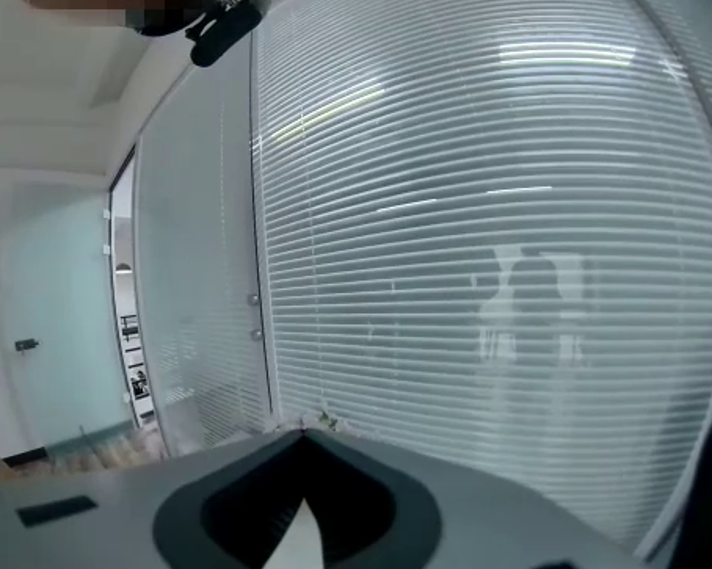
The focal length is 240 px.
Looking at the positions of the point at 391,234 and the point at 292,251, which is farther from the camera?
the point at 292,251

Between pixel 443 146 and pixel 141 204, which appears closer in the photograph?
pixel 443 146

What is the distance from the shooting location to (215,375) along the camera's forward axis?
28.36 inches

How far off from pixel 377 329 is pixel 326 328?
11.9 cm

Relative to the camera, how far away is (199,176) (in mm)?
728

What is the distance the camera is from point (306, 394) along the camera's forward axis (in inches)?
21.71

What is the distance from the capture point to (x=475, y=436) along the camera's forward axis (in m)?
0.39

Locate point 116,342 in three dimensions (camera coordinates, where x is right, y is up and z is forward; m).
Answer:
(-2.137, -0.467, 1.448)

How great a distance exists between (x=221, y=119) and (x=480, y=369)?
3.422ft

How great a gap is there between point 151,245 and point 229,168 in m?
0.71

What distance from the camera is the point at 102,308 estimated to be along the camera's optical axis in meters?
1.38

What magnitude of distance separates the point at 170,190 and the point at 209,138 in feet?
1.09

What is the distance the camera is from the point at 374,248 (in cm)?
48.0

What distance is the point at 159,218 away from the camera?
2.923 ft

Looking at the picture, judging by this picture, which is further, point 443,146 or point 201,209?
point 201,209

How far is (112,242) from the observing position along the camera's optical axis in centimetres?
147.5

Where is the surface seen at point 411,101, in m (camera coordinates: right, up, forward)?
(0.123, 0.377, 0.436)

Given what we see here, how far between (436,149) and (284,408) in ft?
2.34

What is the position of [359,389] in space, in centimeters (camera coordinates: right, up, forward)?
(1.3, -23.1, 49.3)

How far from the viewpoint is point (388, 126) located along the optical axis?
0.46 meters

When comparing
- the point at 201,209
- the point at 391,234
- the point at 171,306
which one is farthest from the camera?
the point at 171,306

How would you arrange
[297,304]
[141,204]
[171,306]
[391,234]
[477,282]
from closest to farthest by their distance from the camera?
[477,282]
[391,234]
[297,304]
[171,306]
[141,204]

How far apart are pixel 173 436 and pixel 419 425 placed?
1439 mm
